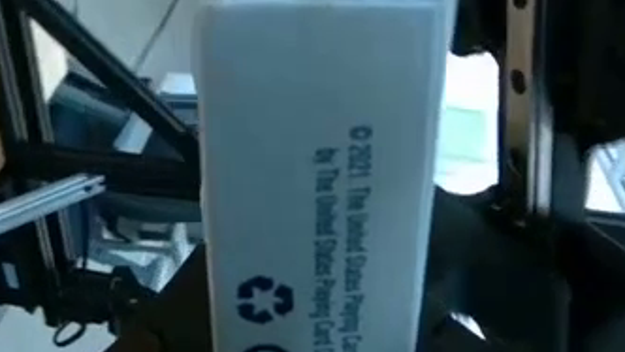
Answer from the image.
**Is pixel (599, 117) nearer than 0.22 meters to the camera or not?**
Yep.

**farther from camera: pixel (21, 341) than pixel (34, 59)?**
Yep.

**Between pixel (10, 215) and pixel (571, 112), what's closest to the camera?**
Pixel (571, 112).

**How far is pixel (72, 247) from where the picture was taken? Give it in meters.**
Roughly 0.764 meters.

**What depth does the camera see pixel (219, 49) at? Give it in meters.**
Roughly 0.046 meters.

